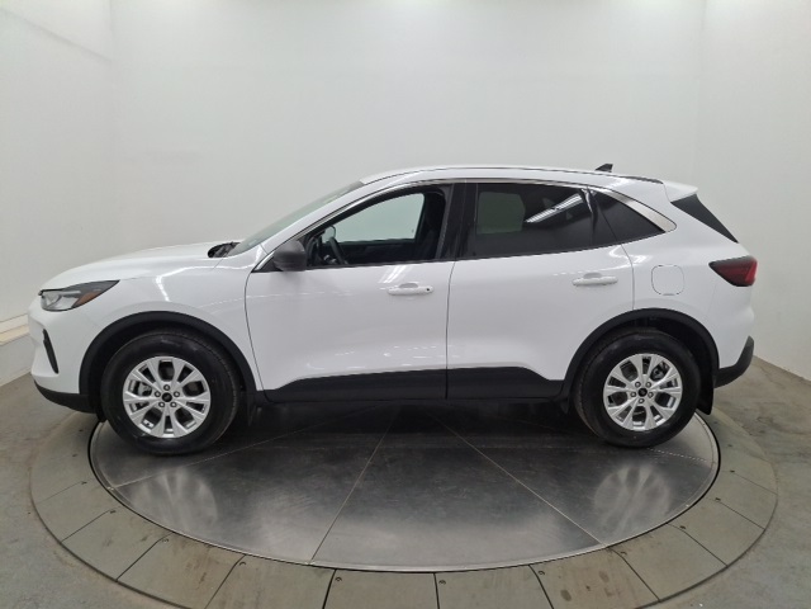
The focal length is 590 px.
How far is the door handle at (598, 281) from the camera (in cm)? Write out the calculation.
Edges: (573, 281), (618, 280)
Physical size ≈ 25.1 cm
Size in pixels = sqrt((618 - 573)^2 + (281 - 280)^2) = 45 px
Depth = focal length * physical size / size in pixels = 590 * 25.1 / 45 = 329.1 cm
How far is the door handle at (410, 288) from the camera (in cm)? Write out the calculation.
Edges: (387, 289), (432, 289)
Physical size ≈ 24.9 cm
Size in pixels = 432 - 387 = 45 px
Depth = focal length * physical size / size in pixels = 590 * 24.9 / 45 = 326.5 cm
